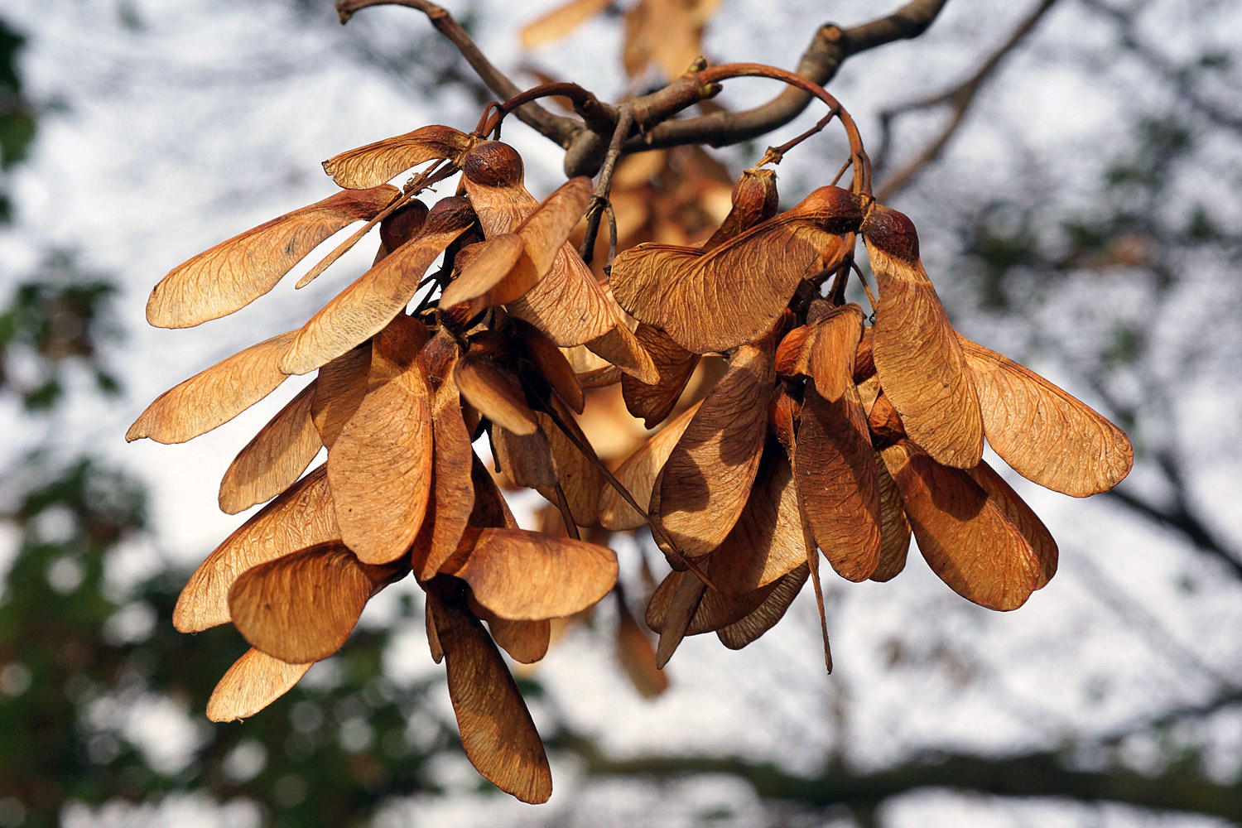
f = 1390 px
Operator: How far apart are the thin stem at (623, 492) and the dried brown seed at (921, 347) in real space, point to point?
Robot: I'd say 1.7 inches.
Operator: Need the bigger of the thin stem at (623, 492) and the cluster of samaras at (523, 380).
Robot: The cluster of samaras is bigger in reality.
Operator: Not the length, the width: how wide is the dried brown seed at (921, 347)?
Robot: I'd estimate 0.4 inches.
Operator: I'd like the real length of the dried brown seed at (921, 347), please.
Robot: It measures roughly 1.4 inches.
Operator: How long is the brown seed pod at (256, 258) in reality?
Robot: I make the brown seed pod at (256, 258) about 1.5 inches.
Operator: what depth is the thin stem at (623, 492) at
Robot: 7.1 inches.
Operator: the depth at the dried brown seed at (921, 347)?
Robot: Maybe 7.0 inches.
